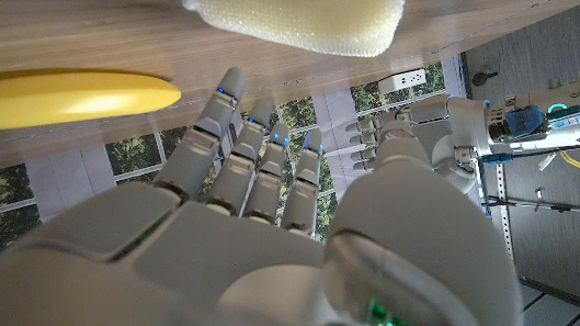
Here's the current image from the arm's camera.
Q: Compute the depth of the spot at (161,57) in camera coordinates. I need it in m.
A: 0.222 metres
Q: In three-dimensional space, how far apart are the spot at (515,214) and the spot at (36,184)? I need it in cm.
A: 252.6 centimetres
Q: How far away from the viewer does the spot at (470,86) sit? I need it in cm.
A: 177.6 centimetres
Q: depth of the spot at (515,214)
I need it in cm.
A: 174.1 centimetres
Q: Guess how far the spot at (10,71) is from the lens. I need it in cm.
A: 17.9 centimetres
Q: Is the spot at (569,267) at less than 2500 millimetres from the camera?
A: yes
